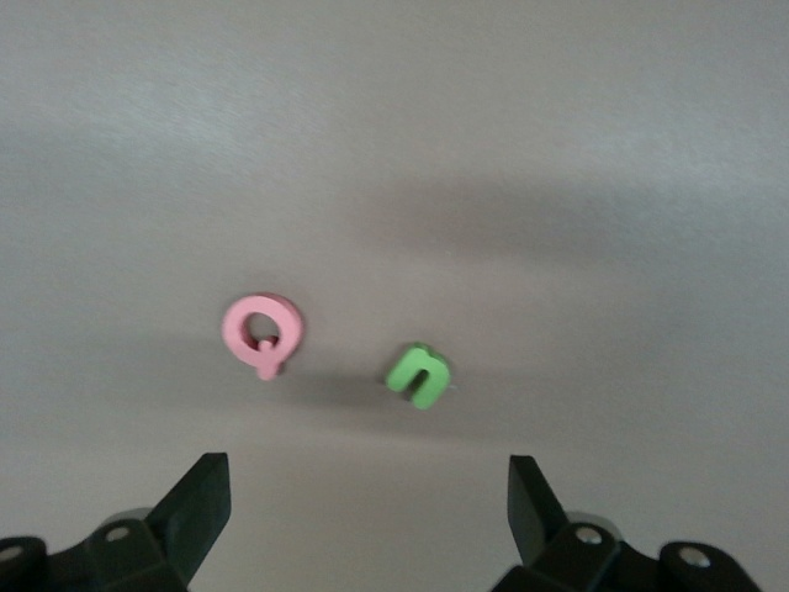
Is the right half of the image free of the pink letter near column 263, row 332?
yes

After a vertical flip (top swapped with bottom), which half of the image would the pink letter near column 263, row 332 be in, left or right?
left

